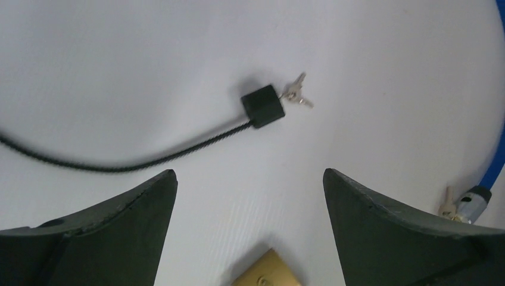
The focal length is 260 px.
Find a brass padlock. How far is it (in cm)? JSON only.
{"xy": [268, 273], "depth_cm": 22.7}
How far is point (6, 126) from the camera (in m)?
0.194
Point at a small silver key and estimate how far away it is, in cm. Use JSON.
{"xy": [293, 96], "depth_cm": 26.4}
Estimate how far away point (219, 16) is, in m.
0.248
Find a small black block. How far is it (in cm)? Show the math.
Location: (260, 101)
Endpoints: (246, 114), (279, 100)
Size in pixels = √((279 - 246)² + (114 - 100)²) = 36 px
Actual size ≈ 3.3 cm
Depth = focal length · actual size / size in pixels = 260 · 3.3 / 36 = 23.8 cm
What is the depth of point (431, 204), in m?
0.307
